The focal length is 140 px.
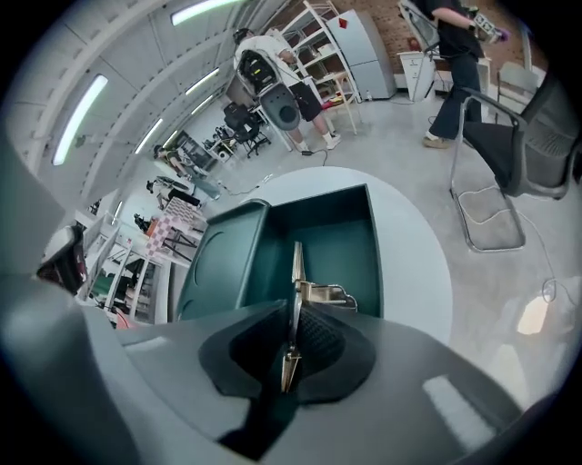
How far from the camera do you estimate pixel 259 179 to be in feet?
6.408

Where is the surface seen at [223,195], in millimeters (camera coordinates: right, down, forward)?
(-1407, -735, 2558)

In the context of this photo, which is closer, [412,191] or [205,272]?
[205,272]

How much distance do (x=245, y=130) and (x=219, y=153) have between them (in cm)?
262.6

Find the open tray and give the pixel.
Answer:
[338,239]

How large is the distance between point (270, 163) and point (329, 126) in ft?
3.410

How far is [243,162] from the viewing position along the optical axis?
9.654 feet

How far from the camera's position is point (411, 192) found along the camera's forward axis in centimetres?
72.8

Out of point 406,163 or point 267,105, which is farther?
point 267,105

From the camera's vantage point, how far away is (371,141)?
1.127m

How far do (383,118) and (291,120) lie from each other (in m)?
1.159

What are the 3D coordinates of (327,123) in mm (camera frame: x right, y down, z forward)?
(441, -1373, 1431)

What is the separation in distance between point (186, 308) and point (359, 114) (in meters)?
2.195

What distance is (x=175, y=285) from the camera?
6.363 feet

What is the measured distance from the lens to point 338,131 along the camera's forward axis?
1.507 metres

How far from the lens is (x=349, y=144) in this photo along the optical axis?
1266mm

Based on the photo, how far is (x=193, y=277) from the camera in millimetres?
183

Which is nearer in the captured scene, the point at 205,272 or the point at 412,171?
the point at 205,272
